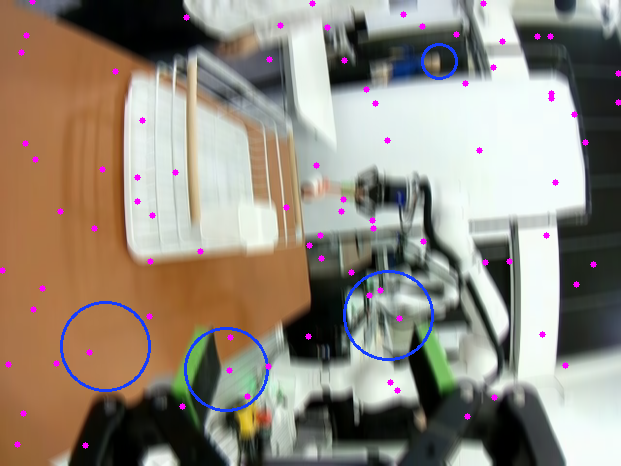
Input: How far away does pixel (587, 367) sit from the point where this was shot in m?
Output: 2.7
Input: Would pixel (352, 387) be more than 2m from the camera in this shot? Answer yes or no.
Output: No.
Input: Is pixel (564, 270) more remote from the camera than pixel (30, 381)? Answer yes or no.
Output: Yes.
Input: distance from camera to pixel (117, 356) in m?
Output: 0.4
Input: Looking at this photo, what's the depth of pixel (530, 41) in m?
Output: 2.7
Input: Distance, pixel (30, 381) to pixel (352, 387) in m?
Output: 0.9
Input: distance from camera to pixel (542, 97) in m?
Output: 1.6
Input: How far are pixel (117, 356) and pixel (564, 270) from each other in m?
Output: 3.7
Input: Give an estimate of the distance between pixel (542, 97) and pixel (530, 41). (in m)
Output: 2.0
